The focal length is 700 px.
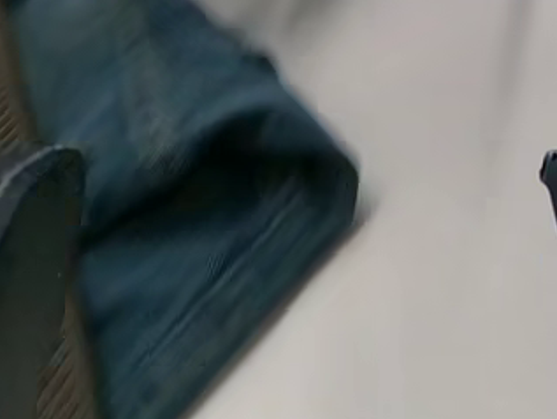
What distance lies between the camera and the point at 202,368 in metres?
0.170

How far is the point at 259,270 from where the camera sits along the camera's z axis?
7.15 inches

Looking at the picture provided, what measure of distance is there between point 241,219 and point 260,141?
2.3 centimetres

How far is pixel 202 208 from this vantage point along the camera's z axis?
194 millimetres

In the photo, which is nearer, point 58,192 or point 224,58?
point 58,192

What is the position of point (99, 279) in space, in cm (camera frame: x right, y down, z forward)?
(-4.9, 1.9, 18.7)

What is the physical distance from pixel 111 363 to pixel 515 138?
133 millimetres

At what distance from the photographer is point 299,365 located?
0.172m

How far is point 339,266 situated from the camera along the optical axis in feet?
0.615

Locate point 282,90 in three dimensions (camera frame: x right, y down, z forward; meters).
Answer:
(0.001, -0.036, 0.204)

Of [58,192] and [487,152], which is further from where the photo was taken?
[487,152]

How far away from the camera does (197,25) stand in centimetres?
24.0

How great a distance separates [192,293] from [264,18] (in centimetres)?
14.1

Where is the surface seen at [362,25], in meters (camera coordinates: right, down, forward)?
(0.033, -0.072, 0.264)

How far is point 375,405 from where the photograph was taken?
16.2cm

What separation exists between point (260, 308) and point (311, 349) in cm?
1.6

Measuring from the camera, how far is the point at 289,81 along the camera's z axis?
9.70 inches

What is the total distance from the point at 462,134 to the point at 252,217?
72 mm

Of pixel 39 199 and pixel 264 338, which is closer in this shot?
pixel 39 199

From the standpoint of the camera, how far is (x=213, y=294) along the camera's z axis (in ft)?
0.590

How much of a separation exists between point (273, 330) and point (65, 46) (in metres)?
0.130
